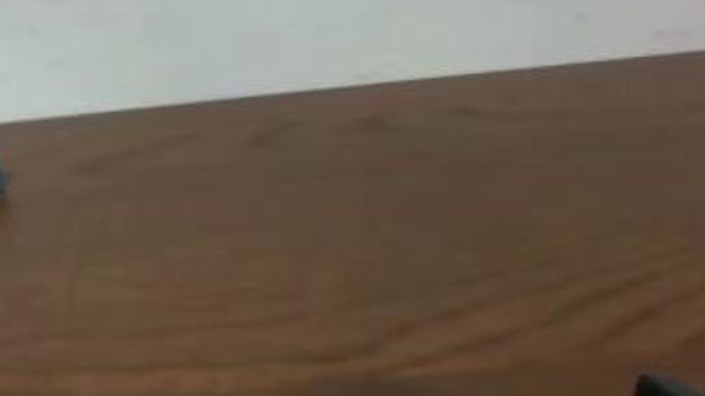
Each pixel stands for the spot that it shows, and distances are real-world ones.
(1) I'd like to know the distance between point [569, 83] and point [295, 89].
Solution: Approximately 23.3 centimetres
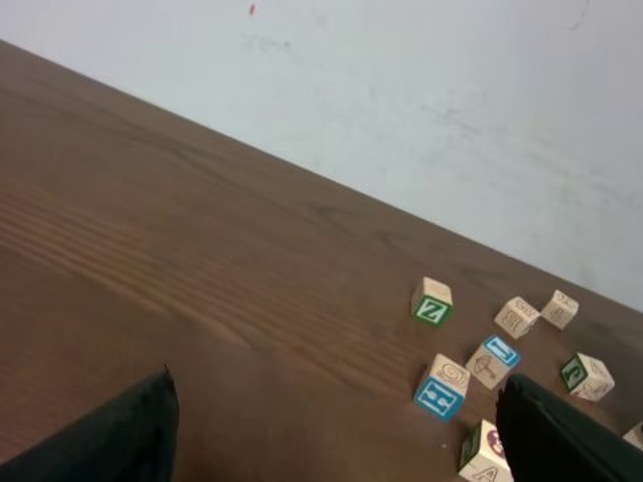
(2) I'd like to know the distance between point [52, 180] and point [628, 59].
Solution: Approximately 62.7 centimetres
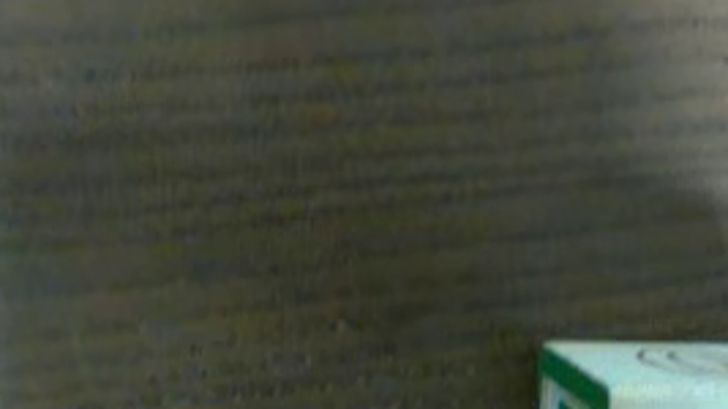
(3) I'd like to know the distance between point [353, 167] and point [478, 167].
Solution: Approximately 1.6 centimetres
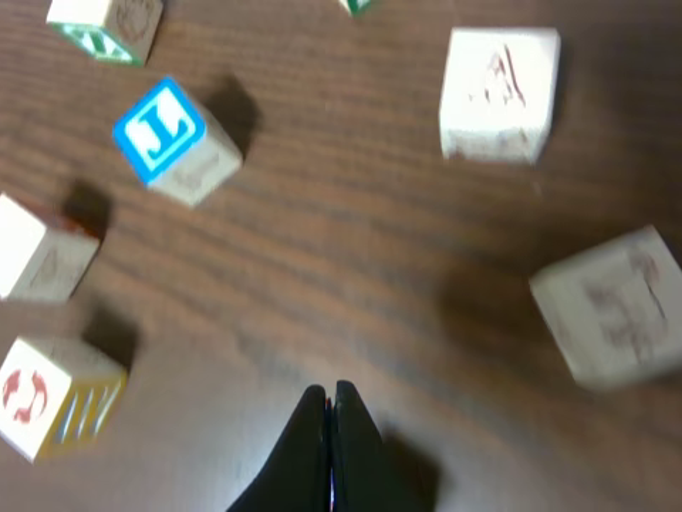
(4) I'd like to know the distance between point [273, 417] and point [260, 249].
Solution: Approximately 6.2 centimetres
